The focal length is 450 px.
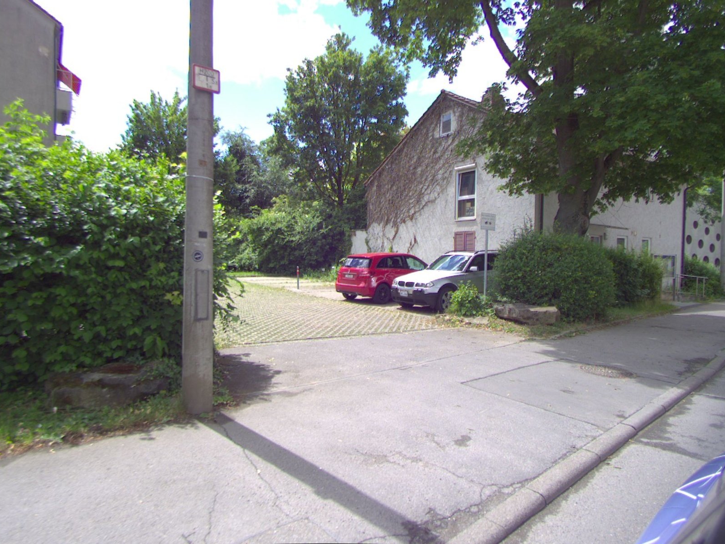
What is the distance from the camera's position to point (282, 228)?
89.2ft

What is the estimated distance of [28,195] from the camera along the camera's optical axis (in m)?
3.99

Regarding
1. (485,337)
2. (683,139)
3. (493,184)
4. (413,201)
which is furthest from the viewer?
(413,201)

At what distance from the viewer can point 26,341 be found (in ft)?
13.6

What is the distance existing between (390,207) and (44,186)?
20023mm

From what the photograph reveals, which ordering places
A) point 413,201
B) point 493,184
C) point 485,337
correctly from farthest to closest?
point 413,201
point 493,184
point 485,337

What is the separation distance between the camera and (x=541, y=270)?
10.5 metres

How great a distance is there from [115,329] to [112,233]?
3.14 ft

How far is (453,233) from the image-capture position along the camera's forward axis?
20209 mm

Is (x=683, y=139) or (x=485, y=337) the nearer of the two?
(x=485, y=337)

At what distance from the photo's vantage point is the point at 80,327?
14.0ft

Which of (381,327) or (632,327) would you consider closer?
(381,327)

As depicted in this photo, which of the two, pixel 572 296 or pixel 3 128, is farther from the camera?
pixel 572 296

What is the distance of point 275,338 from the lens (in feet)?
25.4

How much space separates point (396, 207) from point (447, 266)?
10605mm

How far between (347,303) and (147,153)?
8950 millimetres

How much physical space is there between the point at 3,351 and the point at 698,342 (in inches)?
432

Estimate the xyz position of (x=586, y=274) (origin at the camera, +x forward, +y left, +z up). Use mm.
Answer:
(10413, -4950, -58)

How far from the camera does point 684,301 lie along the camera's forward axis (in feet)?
61.0

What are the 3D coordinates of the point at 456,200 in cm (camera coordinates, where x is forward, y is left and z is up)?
(2003, -411, 302)

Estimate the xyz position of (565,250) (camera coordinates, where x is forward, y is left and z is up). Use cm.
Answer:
(1066, -463, 48)

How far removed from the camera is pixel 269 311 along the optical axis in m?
10.9

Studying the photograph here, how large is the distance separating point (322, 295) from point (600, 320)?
825 cm
